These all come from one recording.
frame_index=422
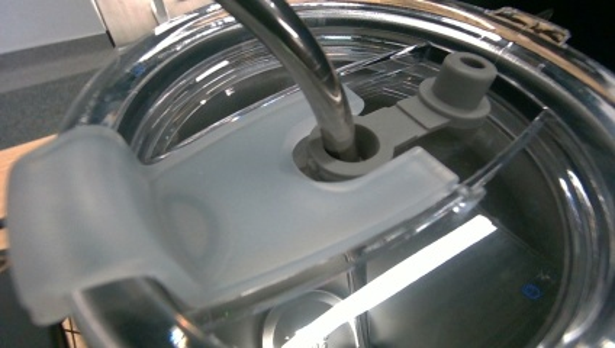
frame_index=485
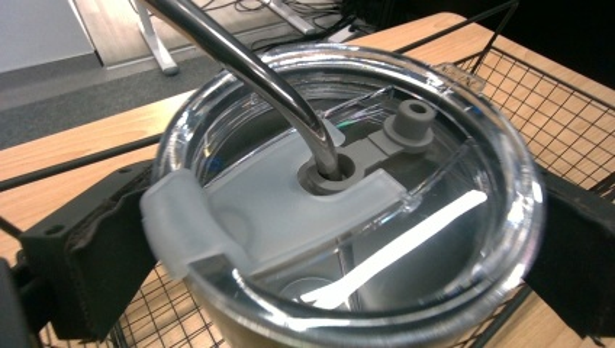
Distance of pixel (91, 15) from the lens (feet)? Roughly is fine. 6 feet
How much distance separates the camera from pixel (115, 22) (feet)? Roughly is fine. 5 feet
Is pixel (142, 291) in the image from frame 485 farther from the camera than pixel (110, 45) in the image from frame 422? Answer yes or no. No
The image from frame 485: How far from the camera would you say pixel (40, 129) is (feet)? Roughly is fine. 4 feet
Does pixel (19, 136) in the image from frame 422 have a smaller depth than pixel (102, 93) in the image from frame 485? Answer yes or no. Yes
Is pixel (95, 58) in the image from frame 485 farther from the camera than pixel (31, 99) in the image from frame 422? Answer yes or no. Yes
